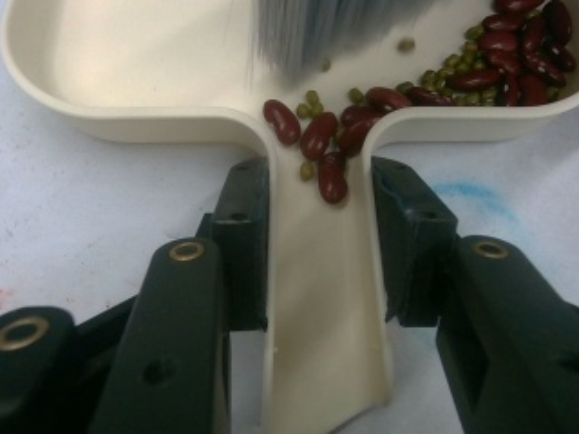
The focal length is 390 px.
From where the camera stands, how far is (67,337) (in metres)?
0.04

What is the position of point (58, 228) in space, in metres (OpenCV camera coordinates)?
(-0.066, 0.003, 0.114)

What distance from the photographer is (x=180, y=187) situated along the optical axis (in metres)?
0.12

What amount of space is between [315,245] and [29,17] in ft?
0.33

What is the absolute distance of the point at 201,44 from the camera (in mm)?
121

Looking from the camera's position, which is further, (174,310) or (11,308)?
(11,308)

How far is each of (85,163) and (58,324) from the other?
0.290ft

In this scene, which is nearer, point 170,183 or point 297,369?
point 297,369

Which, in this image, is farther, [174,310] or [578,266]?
[578,266]

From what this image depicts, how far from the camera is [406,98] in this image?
0.11m

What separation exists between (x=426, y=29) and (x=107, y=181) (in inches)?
4.26

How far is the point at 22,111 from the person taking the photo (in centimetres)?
12.6

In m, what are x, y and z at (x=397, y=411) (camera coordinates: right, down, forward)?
(0.027, 0.048, 0.096)

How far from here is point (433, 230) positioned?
0.06 m

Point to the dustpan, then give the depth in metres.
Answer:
(140,62), 0.118 metres

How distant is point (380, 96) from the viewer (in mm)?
107

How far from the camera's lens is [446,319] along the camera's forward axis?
65mm

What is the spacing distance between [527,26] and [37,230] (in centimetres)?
15.4
